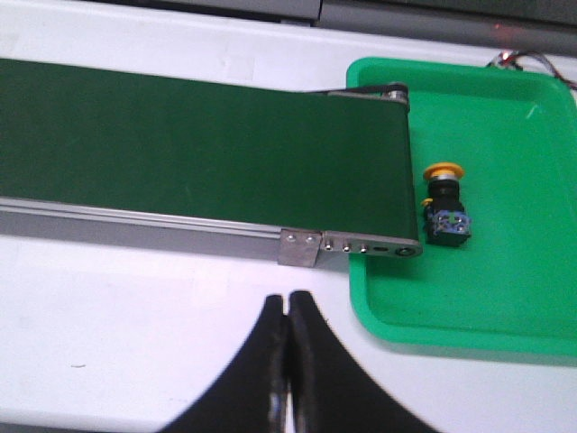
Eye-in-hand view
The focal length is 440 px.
Operator: If the robot shifts sideways to the camera's left, does it go toward or away from the button at <444, 204>?
Robot: Away from
Operator: If I draw an arrow from the button at <444, 204> to the gripper, does it point left or right?
Robot: Left
